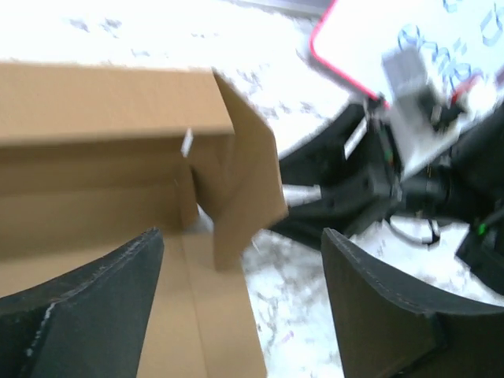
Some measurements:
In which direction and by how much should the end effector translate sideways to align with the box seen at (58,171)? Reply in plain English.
The side-to-side move that centers the gripper on the box seen at (58,171) is 173 millimetres to the left.
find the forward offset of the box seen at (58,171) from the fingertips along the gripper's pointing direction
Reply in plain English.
Projected onto the approach axis, the distance from the fingertips to the box seen at (58,171) comes to 134 millimetres.
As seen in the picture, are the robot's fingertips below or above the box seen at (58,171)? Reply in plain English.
The robot's fingertips appear below the box seen at (58,171) in the picture.
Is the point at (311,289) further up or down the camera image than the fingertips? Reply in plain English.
In the camera image, the point at (311,289) appears further down.
